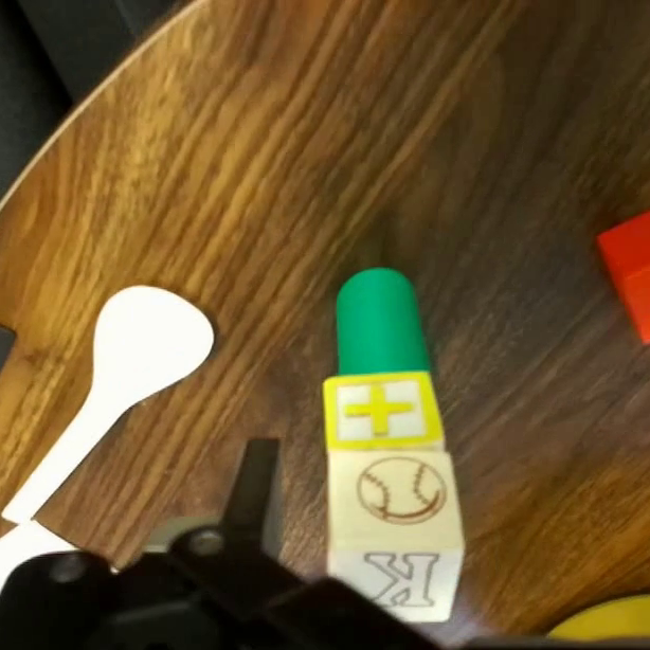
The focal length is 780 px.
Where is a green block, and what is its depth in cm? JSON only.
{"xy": [381, 342], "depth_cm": 23.2}
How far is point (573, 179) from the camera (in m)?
0.244
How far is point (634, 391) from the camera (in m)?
0.302
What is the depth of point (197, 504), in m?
0.334
